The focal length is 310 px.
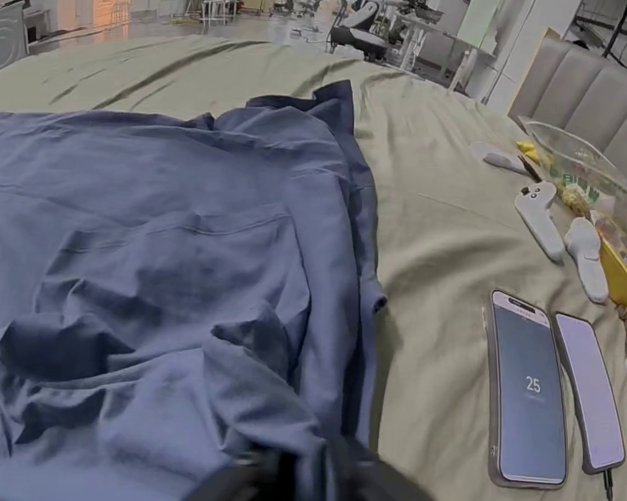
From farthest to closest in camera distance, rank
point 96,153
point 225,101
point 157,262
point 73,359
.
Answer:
point 225,101, point 96,153, point 157,262, point 73,359

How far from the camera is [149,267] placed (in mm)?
175

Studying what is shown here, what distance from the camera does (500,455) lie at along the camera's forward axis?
0.145 metres

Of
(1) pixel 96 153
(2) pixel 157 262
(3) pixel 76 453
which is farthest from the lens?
(1) pixel 96 153

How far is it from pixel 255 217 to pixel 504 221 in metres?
0.311

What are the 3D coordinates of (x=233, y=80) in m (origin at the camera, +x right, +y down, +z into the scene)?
(-0.133, -0.299, 0.487)

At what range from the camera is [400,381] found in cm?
17.5

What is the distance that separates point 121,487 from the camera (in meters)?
0.097

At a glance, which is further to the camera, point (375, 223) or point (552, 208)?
point (552, 208)

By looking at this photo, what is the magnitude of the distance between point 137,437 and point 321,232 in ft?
0.543

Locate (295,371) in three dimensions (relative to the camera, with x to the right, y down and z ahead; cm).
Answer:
(-1.0, 6.4, 15.6)

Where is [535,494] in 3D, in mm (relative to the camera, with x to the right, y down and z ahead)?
(155, 156, 129)

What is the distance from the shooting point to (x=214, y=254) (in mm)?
199

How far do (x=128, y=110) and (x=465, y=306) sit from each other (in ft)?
1.514

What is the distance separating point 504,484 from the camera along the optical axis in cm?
13.3

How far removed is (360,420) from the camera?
151mm

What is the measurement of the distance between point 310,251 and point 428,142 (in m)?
0.355

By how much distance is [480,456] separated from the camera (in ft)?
0.482

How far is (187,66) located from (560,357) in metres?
0.740

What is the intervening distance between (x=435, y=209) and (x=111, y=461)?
13.74 inches

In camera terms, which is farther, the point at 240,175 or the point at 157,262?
the point at 240,175

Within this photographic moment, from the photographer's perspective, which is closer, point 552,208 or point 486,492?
point 486,492

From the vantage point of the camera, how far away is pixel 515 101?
843mm
